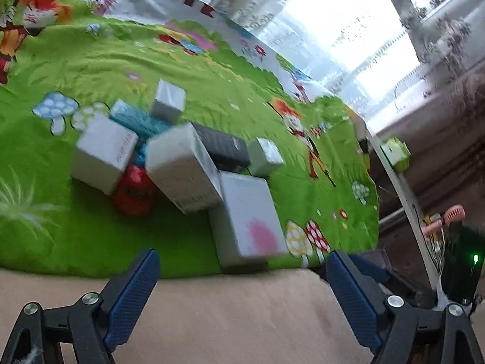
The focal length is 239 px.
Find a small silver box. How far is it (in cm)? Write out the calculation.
Location: (265, 157)
Opposite edges: (251, 140), (271, 172)
Apparent span = sqrt((271 - 251)^2 + (172 - 140)^2) = 38 px
Real span ≈ 5.2 cm
Depth = focal length * real span / apparent span = 239 * 5.2 / 38 = 32.7 cm
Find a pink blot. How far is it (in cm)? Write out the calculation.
Location: (263, 238)
Opposite edges: (257, 219), (268, 253)
Apparent span = sqrt((268 - 257)^2 + (253 - 219)^2) = 36 px
Real span ≈ 3.5 cm
Depth = focal length * real span / apparent span = 239 * 3.5 / 36 = 23.2 cm
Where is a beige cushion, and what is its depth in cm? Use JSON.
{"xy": [208, 335], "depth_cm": 12.1}
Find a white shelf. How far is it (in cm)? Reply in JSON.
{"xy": [397, 184], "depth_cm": 67.9}
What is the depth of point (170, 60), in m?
0.36
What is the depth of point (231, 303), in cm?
15.5
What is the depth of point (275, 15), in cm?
57.5
